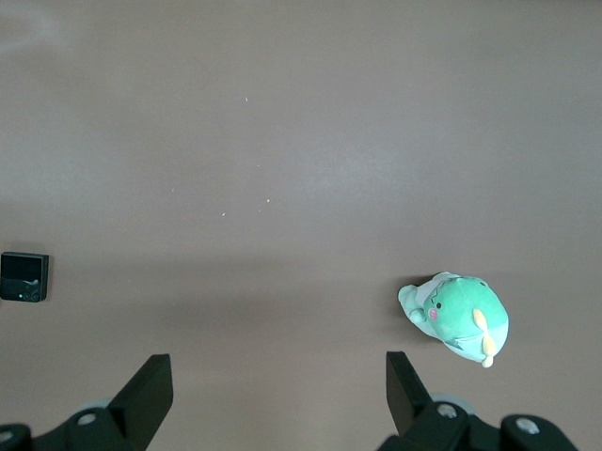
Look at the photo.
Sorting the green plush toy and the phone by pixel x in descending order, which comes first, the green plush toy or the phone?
the green plush toy

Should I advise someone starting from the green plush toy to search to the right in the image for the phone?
no

